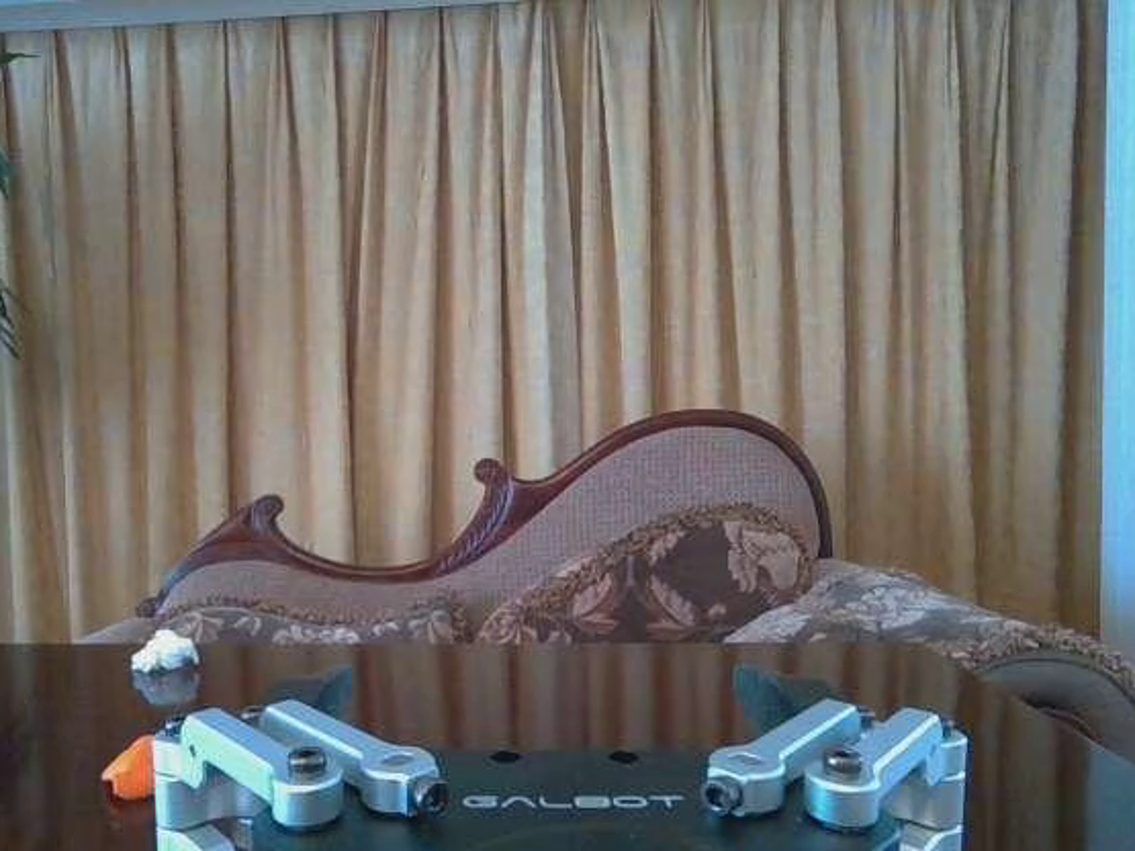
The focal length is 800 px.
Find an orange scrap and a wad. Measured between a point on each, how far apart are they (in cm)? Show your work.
Orange scrap: pixel (129, 768), depth ≈ 46.3 cm
Wad: pixel (164, 651), depth ≈ 70.7 cm
Gap across the image ≈ 8.6 cm
Depth gap = 70.7 − 46.3 = 24.4 cm
Distance = √(gap across the image² + depth gap²) = √(8.6² + 24.4²) = 25.9 cm
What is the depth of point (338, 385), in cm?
247.5
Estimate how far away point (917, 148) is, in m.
2.40
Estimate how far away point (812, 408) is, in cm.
242.2
